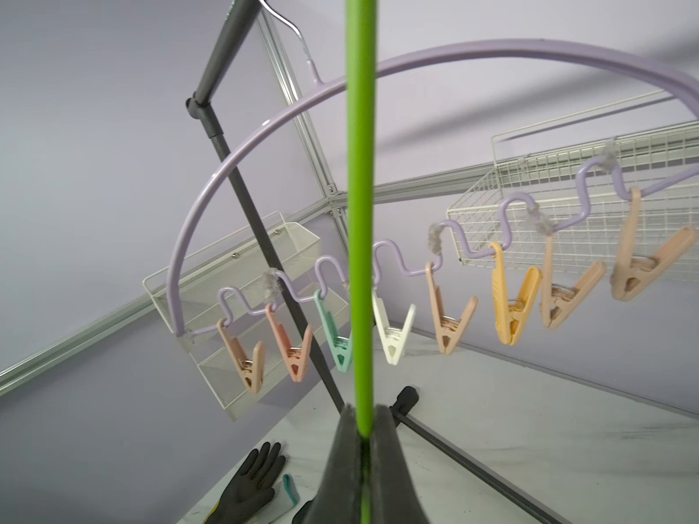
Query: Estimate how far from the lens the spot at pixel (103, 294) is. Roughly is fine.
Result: approximately 57 cm
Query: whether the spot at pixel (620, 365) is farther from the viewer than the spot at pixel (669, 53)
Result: yes
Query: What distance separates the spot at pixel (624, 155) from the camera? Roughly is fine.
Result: approximately 33 cm
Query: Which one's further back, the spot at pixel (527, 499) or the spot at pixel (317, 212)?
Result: the spot at pixel (317, 212)
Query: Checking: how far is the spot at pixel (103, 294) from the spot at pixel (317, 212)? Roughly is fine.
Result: approximately 48 cm
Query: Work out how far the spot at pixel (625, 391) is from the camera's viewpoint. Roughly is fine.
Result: approximately 49 cm
